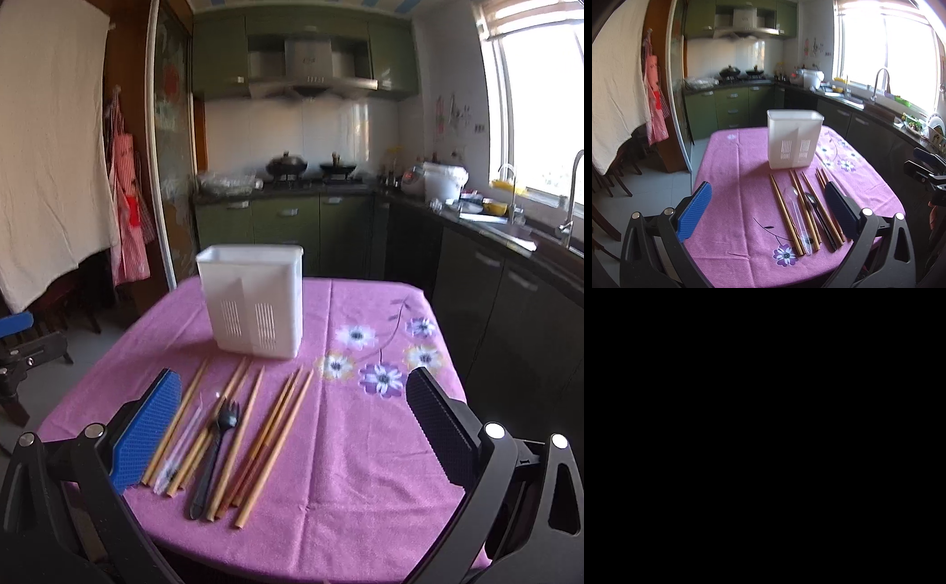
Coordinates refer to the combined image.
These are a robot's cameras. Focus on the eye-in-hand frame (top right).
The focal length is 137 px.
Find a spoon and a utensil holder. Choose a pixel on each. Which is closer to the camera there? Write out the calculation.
Spoon: at (796, 212), depth ≈ 27.2 cm
Utensil holder: at (794, 141), depth ≈ 35.1 cm
Compare the depths: 27.2 < 35.1
Answer: spoon
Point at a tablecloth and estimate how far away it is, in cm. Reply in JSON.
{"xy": [733, 177], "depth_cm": 36.4}
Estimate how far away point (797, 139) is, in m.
0.348
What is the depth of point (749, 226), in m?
0.243
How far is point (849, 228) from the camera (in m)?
0.061
